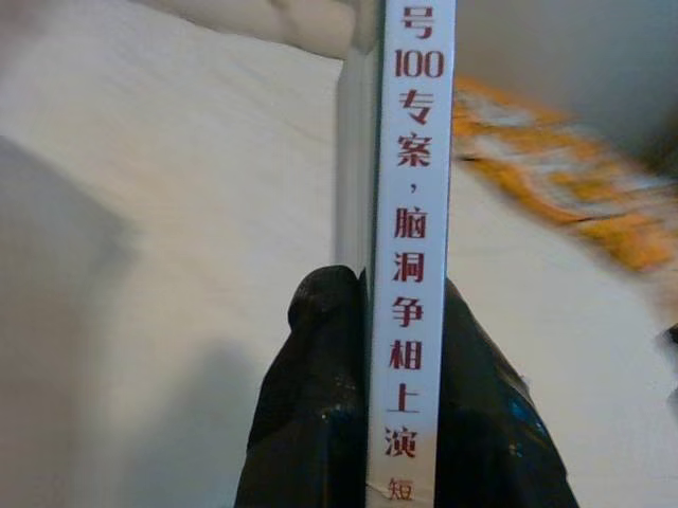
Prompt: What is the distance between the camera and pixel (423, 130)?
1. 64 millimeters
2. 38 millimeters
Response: 1

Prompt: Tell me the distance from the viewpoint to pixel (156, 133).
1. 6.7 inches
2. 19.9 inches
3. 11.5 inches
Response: 2

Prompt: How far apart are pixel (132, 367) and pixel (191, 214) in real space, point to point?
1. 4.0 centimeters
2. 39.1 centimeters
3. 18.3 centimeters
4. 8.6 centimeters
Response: 3

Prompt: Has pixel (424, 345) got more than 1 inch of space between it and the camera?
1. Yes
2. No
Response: 1

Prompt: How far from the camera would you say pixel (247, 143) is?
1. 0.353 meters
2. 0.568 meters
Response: 2

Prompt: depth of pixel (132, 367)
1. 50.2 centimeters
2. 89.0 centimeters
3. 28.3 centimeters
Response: 3

